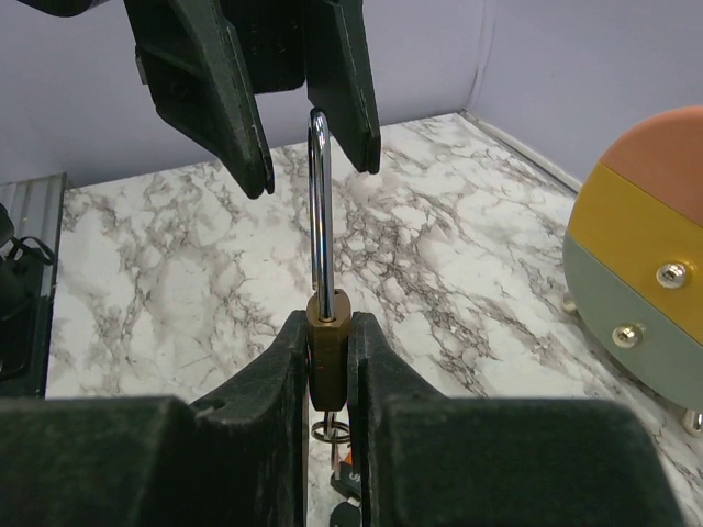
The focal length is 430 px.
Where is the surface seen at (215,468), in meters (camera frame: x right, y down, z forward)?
(-0.015, 0.022, 0.046)

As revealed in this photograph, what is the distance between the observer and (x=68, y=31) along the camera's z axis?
566mm

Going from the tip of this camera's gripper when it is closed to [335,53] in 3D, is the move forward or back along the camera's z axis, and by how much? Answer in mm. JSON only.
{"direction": "back", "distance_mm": 20}

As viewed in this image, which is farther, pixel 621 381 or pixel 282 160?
pixel 282 160

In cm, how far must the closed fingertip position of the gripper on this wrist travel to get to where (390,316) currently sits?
33.1

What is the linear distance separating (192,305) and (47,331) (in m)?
0.153

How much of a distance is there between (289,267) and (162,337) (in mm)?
163

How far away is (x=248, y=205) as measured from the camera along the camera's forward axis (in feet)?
2.047

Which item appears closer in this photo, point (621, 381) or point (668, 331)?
point (668, 331)

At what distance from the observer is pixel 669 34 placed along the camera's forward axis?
0.502m

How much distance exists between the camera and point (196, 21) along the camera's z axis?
0.113 m

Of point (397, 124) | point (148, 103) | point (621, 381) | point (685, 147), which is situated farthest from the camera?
point (397, 124)

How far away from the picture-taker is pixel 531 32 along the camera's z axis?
2.264 feet

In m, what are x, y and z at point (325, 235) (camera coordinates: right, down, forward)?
(-0.007, -0.008, 0.114)

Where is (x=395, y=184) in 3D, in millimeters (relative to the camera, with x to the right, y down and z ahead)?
(65, -123, 664)

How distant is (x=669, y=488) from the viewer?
3.1 cm

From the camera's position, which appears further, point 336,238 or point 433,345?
point 336,238

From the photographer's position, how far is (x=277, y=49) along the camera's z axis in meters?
0.169

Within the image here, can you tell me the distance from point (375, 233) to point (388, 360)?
488mm

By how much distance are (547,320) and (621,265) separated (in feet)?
0.373

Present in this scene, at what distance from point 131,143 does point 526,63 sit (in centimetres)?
66.2

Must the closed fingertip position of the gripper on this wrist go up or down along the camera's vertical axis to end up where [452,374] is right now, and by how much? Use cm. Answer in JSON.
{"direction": "down", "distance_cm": 8.9}

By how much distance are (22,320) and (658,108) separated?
2.578 ft

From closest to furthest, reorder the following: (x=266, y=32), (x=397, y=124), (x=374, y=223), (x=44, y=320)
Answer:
1. (x=266, y=32)
2. (x=44, y=320)
3. (x=374, y=223)
4. (x=397, y=124)

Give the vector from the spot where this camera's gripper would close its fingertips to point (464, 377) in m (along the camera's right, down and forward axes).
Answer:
(0.114, 0.090, 0.271)

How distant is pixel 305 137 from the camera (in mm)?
790

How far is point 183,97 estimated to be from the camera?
0.514 ft
